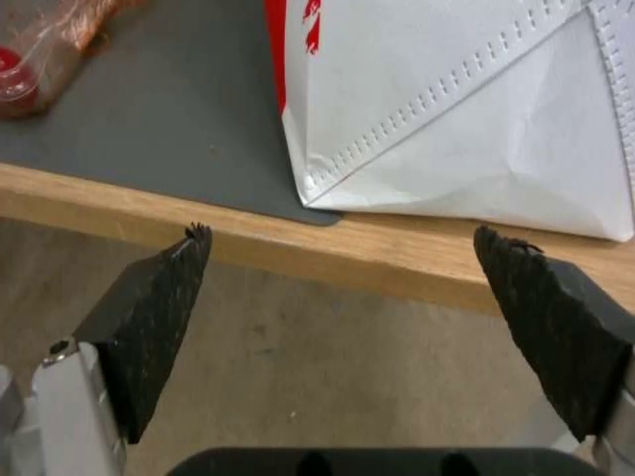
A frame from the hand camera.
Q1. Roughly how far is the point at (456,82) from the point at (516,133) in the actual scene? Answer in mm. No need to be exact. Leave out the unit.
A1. 35

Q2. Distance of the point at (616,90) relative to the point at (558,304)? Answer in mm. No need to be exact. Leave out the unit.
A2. 97

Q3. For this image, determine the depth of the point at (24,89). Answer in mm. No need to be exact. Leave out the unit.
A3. 199

